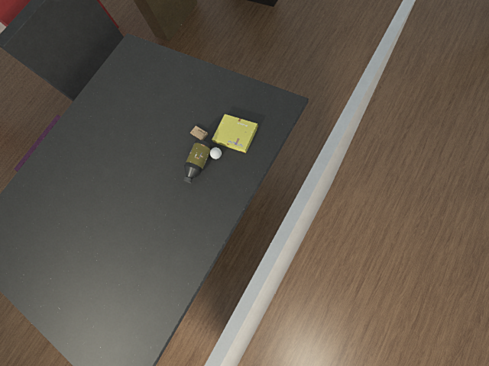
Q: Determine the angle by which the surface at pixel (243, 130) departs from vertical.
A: 90°
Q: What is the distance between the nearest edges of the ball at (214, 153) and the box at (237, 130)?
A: 2.5 cm
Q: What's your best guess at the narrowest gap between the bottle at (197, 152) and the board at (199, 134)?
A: 2.2 cm
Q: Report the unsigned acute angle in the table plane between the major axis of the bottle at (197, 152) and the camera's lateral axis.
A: 69°
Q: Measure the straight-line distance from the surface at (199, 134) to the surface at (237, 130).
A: 15.7 cm
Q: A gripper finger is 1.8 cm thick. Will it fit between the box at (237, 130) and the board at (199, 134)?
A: Yes
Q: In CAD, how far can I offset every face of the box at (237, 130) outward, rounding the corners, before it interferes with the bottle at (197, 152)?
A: 2.8 cm
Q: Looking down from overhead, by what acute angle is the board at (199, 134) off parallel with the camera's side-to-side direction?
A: 36°
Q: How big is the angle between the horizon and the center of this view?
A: 69°
